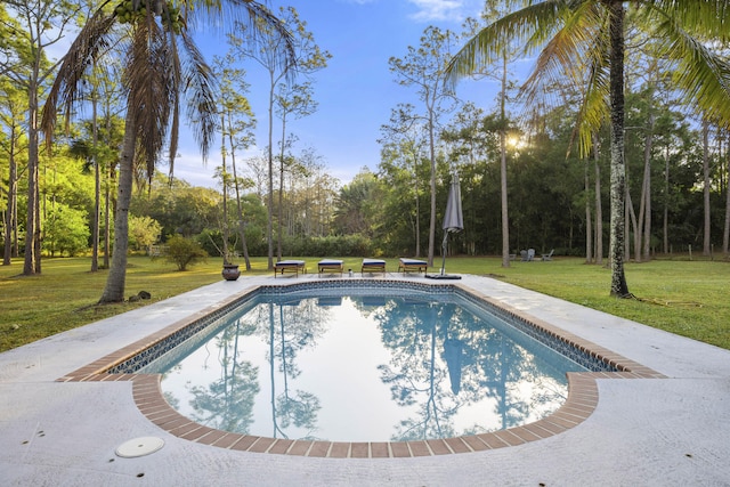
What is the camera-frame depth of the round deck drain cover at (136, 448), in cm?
234.0
